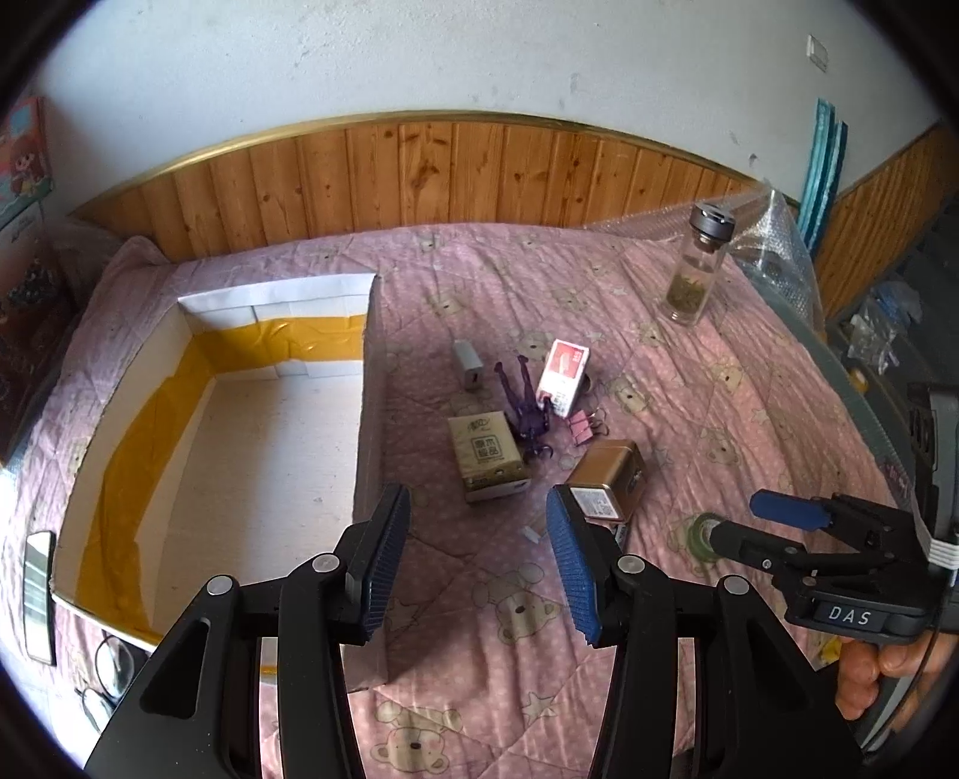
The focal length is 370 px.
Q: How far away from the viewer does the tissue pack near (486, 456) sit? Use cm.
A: About 29.9 cm.
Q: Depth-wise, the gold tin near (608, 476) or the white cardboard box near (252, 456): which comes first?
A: The gold tin.
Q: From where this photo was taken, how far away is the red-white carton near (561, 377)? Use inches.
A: About 13.7 in.
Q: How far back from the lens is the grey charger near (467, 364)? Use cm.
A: About 36.6 cm.
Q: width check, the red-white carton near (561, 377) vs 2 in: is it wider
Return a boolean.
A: False
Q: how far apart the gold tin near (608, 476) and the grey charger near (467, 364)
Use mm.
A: About 178 mm.
